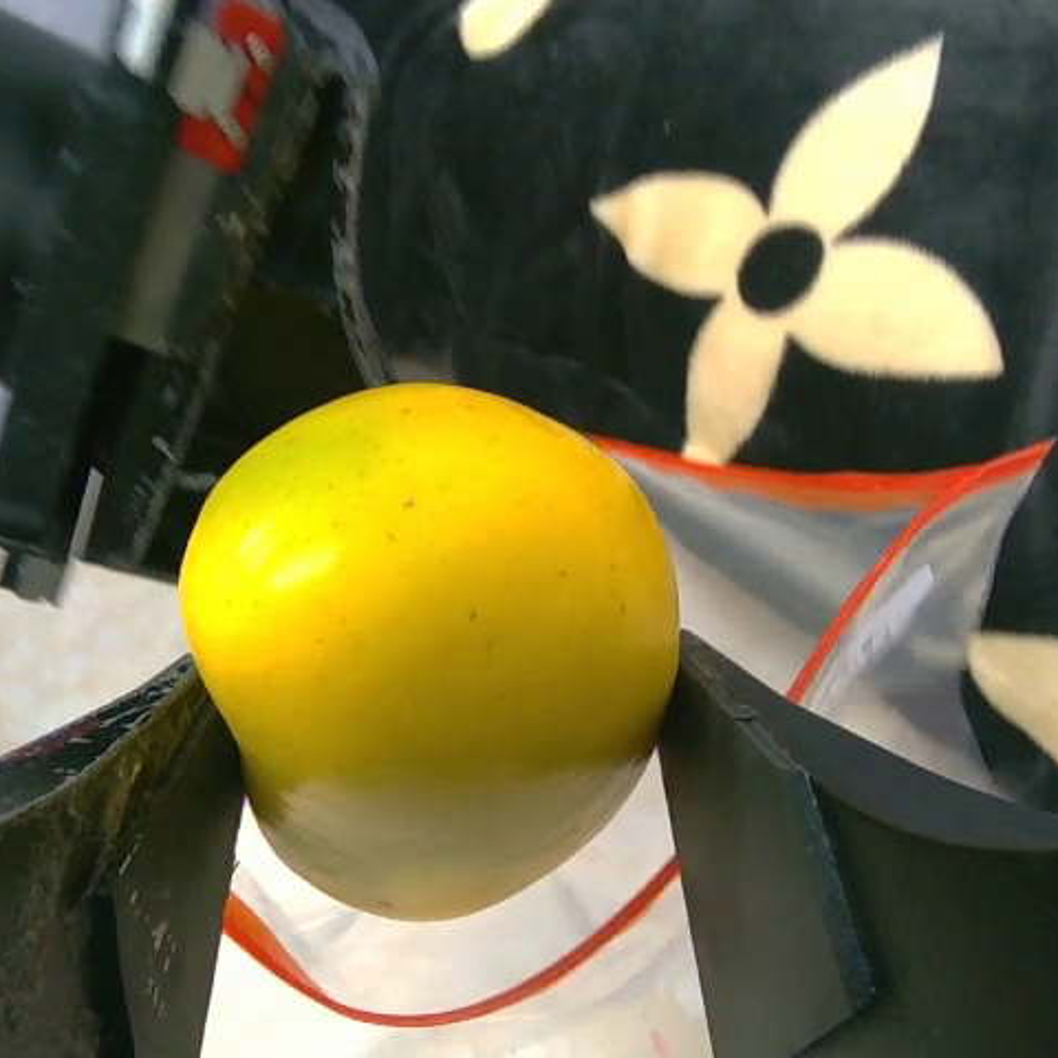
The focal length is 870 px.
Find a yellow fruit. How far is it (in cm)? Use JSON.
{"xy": [430, 594], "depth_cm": 9.3}
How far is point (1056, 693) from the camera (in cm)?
27.2
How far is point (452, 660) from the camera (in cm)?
9.5
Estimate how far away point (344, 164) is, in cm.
13.0
